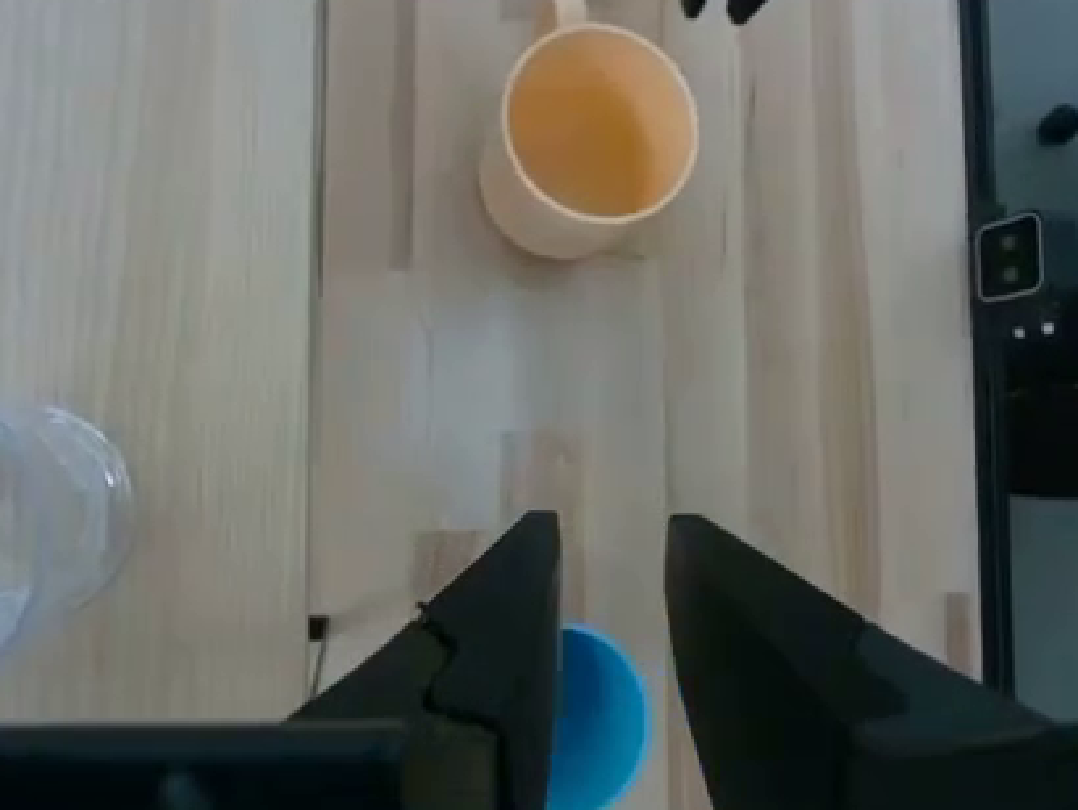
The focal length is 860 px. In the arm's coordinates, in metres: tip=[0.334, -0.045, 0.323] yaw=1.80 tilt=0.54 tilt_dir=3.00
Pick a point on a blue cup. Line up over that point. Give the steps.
Blue cup: pixel (598, 758)
Spot straight below the gripper: (428, 534)
Gap right in the image: about 0.063 m
Gap up in the image: about -0.090 m
Image right, in the arm's axes = (cos(yaw), sin(yaw)) = (cos(1.80), sin(1.80)) = (-0.227, 0.974)
Image up, in the arm's axes = (-sin(yaw), cos(yaw)) = (-0.974, -0.227)
Move = gap right * image right + gap up * image up = 0.063 * (-0.227, 0.974) + (-0.090) * (-0.974, -0.227) = (0.073, 0.082) m
Goal = tip + move = (0.334, -0.045) + (0.073, 0.082) = (0.407, 0.037) m
Distance to move = sqrt(0.073^2 + 0.082^2) = 0.110 m
Lined up before moving (within 0.02 m)? 0.110 >= 0.02, so no
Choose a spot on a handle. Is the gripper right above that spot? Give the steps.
Handle: pixel (563, 14)
Spot straight below the gripper: (428, 534)
Gap right in the image: about 0.047 m
Gap up in the image: about 0.222 m
Image right, in the arm's axes = (cos(yaw), sin(yaw)) = (cos(1.80), sin(1.80)) = (-0.227, 0.974)
Image up, in the arm's axes = (-sin(yaw), cos(yaw)) = (-0.974, -0.227)
Move = gap right * image right + gap up * image up = 0.047 * (-0.227, 0.974) + 0.222 * (-0.974, -0.227) = (-0.227, -0.005) m
Goal = tip + move = (0.334, -0.045) + (-0.227, -0.005) = (0.107, -0.050) m
Distance to move = sqrt((-0.227)^2 + (-0.005)^2) = 0.227 m
Lined up (within 0.02 m)? 0.227 >= 0.02, so no
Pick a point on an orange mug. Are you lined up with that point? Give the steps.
Orange mug: pixel (587, 164)
Spot straight below the gripper: (428, 534)
Gap right in the image: about 0.073 m
Gap up in the image: about 0.181 m
Image right, in the arm's axes = (cos(yaw), sin(yaw)) = (cos(1.80), sin(1.80)) = (-0.227, 0.974)
Image up, in the arm's axes = (-sin(yaw), cos(yaw)) = (-0.974, -0.227)
Move = gap right * image right + gap up * image up = 0.073 * (-0.227, 0.974) + 0.181 * (-0.974, -0.227) = (-0.193, 0.030) m
Goal = tip + move = (0.334, -0.045) + (-0.193, 0.030) = (0.141, -0.015) m
Distance to move = sqrt((-0.193)^2 + 0.030^2) = 0.195 m
Lined up (within 0.02 m)? 0.195 >= 0.02, so no
